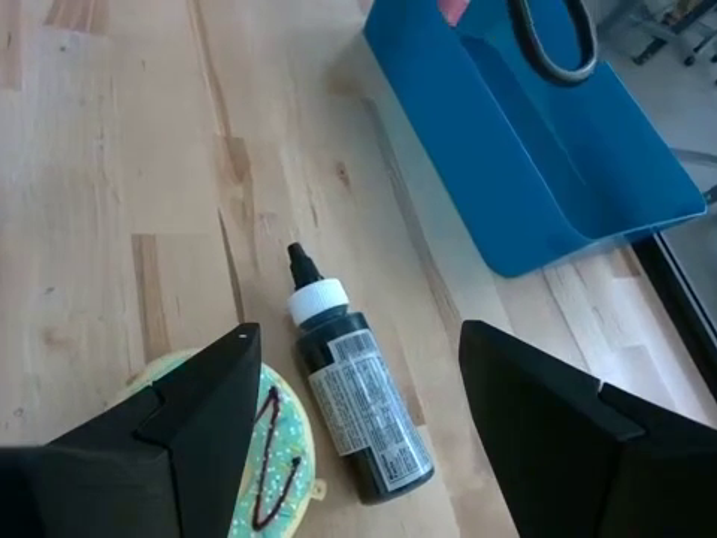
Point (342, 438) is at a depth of 204mm.
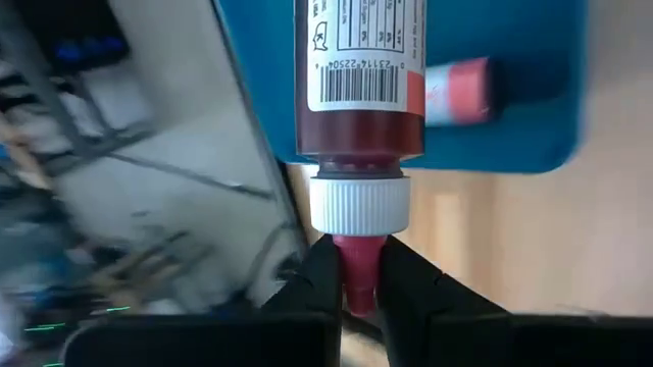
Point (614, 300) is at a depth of 216mm.
